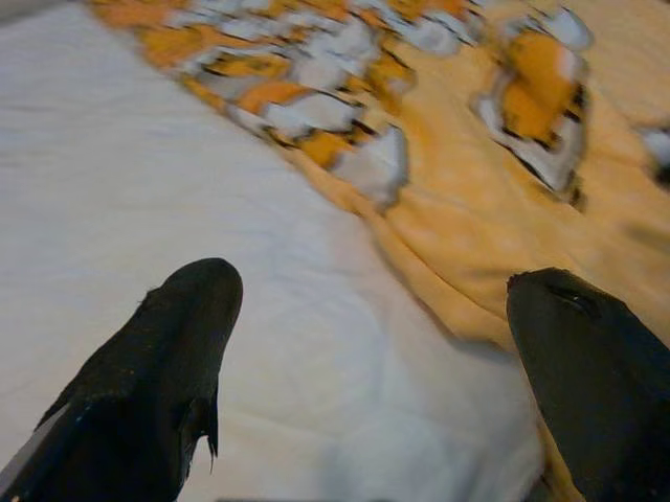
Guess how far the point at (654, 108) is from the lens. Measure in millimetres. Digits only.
447

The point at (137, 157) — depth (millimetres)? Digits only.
479

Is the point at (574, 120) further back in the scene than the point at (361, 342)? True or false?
true

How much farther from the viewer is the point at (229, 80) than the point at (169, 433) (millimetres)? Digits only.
482

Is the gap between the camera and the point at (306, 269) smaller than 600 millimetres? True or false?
true

